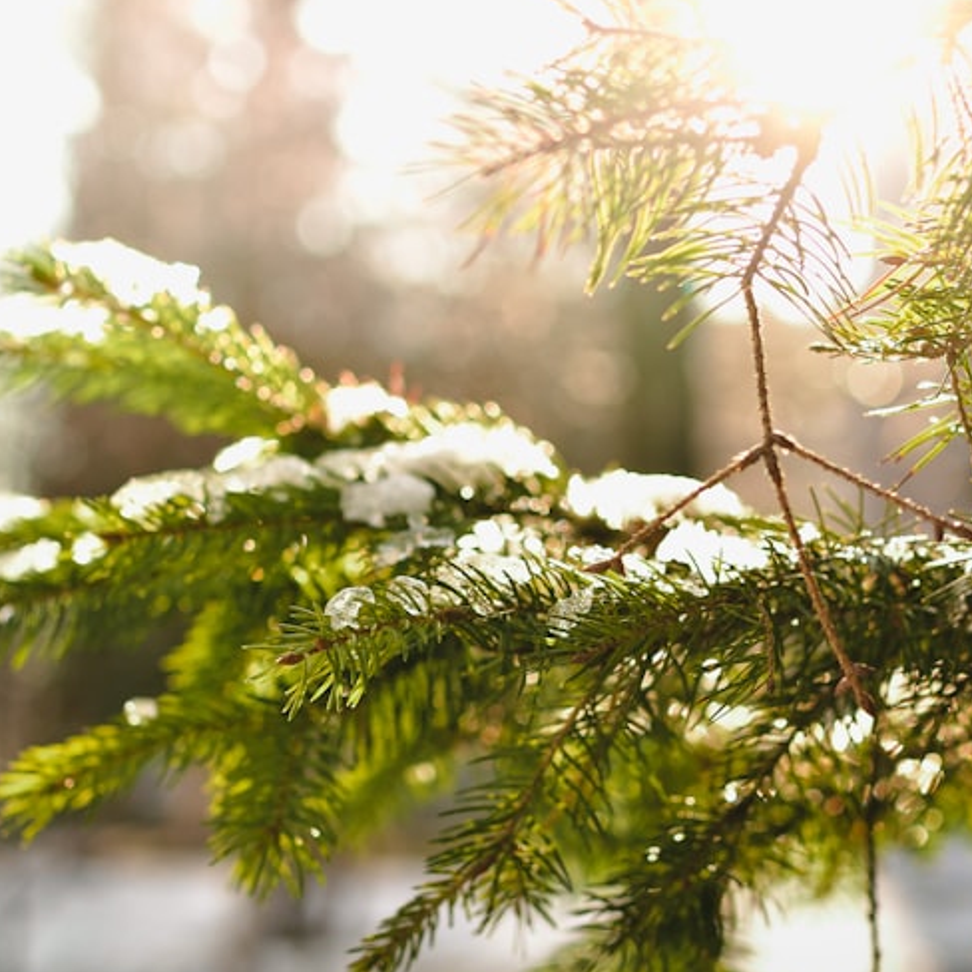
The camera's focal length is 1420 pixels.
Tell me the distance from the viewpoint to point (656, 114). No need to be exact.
31 centimetres
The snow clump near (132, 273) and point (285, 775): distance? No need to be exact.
15 centimetres
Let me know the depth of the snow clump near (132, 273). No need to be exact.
39 centimetres
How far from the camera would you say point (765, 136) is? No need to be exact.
31 centimetres
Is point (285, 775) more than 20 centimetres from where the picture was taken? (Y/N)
Y
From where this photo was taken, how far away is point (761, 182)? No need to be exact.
31 centimetres
